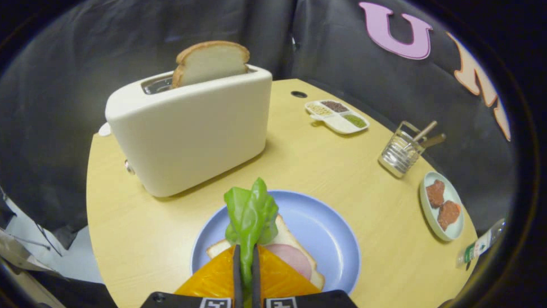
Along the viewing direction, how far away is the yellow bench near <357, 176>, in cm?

33.8 centimetres

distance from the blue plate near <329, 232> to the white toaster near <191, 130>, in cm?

22.7 centimetres

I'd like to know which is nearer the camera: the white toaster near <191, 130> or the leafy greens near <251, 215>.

the leafy greens

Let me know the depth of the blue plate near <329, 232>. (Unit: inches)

8.6 inches

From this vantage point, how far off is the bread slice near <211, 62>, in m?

0.175 metres

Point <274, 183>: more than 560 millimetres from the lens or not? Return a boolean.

false

